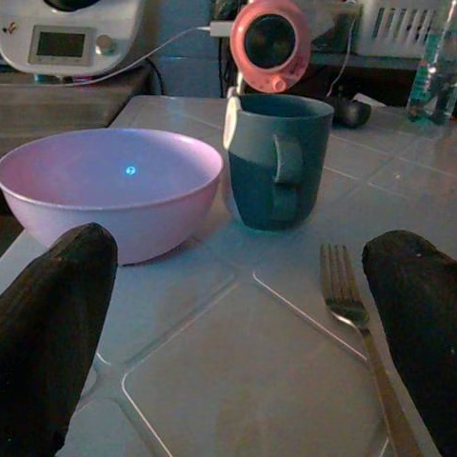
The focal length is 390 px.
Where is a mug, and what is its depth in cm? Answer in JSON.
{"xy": [274, 133], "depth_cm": 25.3}
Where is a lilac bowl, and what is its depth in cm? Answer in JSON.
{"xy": [144, 183], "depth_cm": 30.8}
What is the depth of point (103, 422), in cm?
15.7
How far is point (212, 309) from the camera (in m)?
0.22
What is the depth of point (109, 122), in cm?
54.5
